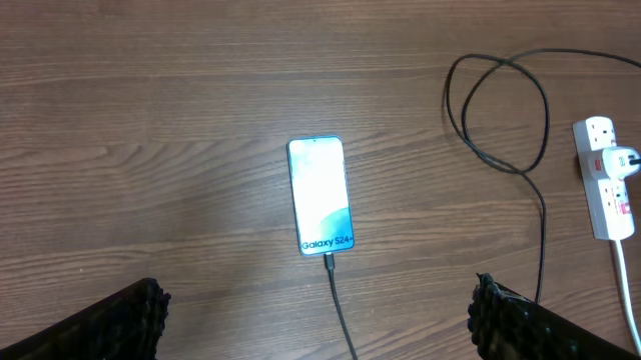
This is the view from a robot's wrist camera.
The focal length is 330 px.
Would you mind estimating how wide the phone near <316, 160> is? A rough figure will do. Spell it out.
Seven centimetres

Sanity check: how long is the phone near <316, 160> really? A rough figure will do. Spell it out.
Sixteen centimetres

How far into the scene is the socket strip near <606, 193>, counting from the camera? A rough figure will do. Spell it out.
Fifty-three centimetres

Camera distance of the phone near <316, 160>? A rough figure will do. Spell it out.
Forty-five centimetres

